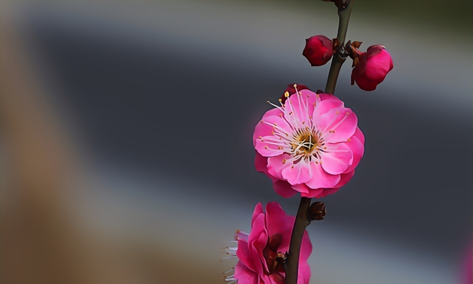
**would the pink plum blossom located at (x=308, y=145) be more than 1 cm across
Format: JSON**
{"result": true}

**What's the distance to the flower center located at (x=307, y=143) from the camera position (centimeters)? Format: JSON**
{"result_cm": 15.2}

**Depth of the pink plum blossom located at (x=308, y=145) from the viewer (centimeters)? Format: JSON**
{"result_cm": 15.2}

